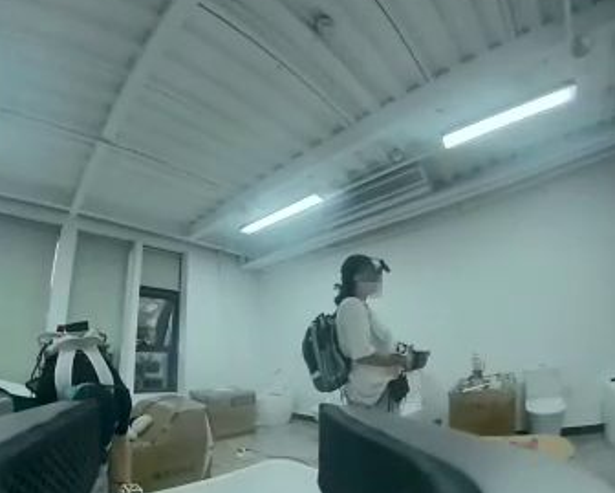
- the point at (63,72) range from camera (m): 1.23
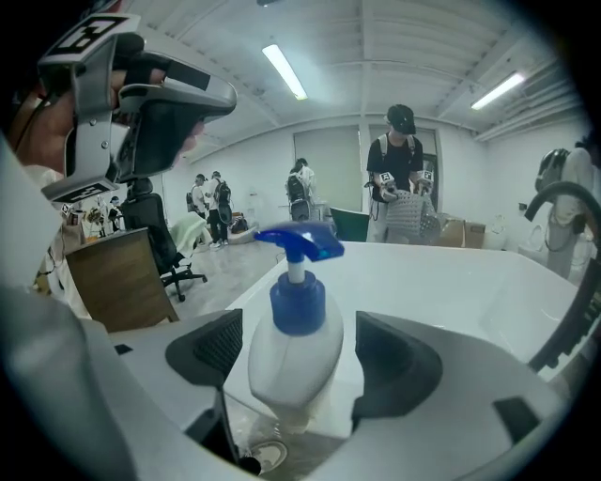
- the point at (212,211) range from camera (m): 2.81
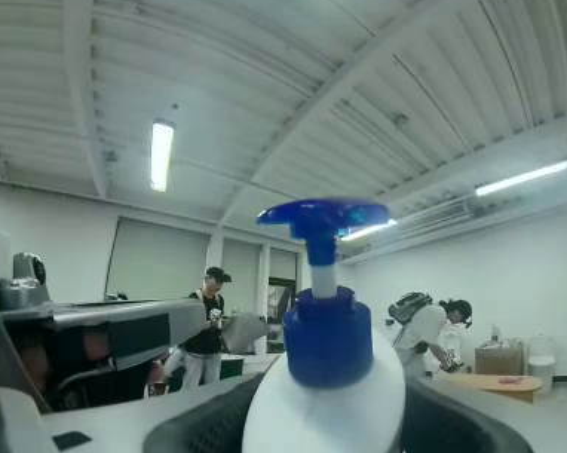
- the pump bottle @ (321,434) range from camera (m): 0.05
